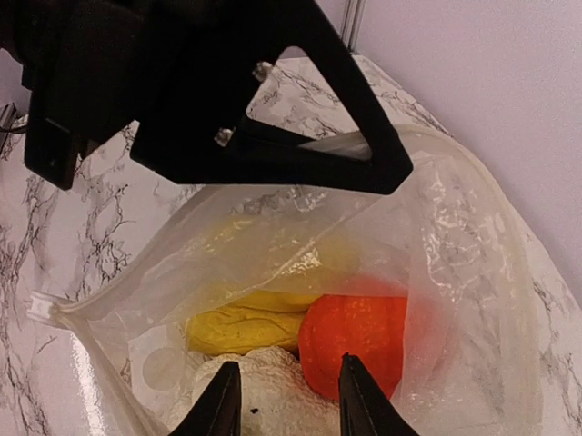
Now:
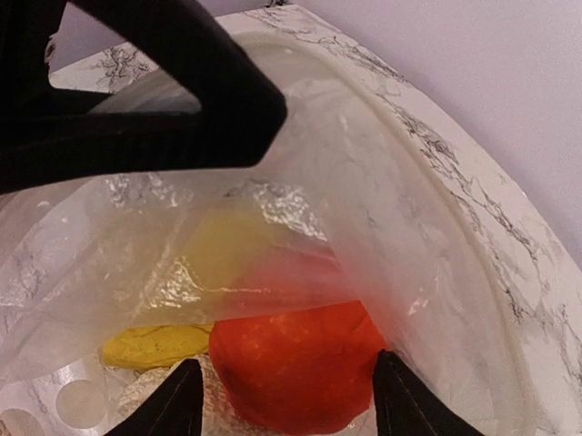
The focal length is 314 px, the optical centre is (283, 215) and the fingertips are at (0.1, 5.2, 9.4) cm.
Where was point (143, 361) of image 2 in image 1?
[221, 345]
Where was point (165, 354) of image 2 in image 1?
[243, 342]
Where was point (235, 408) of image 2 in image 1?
[310, 384]
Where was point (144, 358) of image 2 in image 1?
[223, 343]
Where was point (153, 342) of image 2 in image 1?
[235, 331]
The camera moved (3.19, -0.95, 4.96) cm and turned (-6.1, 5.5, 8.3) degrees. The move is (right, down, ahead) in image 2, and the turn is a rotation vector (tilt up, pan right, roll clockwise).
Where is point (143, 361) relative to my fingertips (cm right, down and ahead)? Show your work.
Match in image 1: (221, 345)
Lens distortion: too large to triangulate
Depth ≈ 15.5 cm
Right of the camera ≈ -8.1 cm
Down from the camera ≈ 8.4 cm
From the fingertips = (right, down, depth) - fingertips = (-8.1, 8.4, 15.5) - (0.1, 5.2, 9.4) = (-8.2, 3.2, 6.1) cm
Would closing now pinch that exact spot? no
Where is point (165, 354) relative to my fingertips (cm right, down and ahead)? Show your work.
Match in image 1: (243, 342)
Lens distortion: too large to triangulate
Depth ≈ 15.7 cm
Right of the camera ≈ -6.7 cm
Down from the camera ≈ 7.9 cm
From the fingertips = (right, down, depth) - fingertips = (-6.7, 7.9, 15.7) - (0.1, 5.2, 9.4) = (-6.8, 2.7, 6.3) cm
Would closing now pinch that exact spot? no
